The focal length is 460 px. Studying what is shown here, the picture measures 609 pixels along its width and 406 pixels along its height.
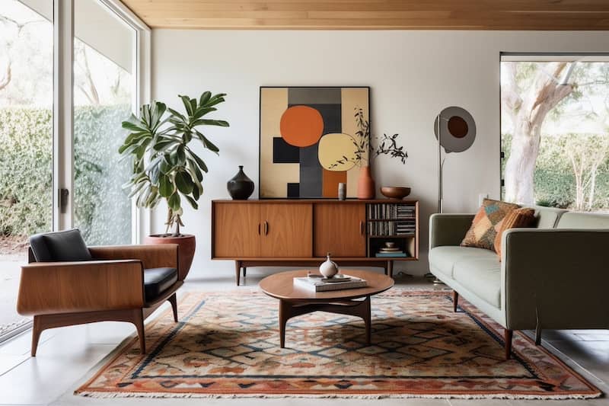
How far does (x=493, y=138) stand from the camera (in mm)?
5000

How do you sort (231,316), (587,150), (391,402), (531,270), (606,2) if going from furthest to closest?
(587,150), (606,2), (231,316), (531,270), (391,402)

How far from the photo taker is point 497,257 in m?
3.15

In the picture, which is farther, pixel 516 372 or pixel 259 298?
pixel 259 298

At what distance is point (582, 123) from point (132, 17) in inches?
194

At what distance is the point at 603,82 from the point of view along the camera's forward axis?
515 centimetres

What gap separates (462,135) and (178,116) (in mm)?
2987

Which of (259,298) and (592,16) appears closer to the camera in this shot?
(259,298)

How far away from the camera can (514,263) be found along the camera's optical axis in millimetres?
2322

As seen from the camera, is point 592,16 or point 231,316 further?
point 592,16

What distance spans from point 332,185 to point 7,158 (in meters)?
3.00

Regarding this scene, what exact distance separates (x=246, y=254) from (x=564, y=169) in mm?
3642

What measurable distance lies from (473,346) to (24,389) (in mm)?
2312

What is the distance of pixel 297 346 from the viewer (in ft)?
8.61

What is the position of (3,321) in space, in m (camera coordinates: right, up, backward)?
(-1.94, -0.76, -2.95)

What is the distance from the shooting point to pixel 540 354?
2518 mm

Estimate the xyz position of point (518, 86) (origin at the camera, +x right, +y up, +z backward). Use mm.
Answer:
(2451, 1332, -5230)

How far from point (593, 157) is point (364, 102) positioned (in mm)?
2659

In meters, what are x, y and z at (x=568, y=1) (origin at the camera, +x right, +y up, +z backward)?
(2.42, 1.85, -4.20)

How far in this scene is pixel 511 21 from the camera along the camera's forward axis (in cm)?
470

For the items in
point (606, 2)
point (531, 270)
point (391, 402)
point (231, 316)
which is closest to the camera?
point (391, 402)

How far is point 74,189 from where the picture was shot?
3.54 meters

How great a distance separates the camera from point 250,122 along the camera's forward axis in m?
4.96
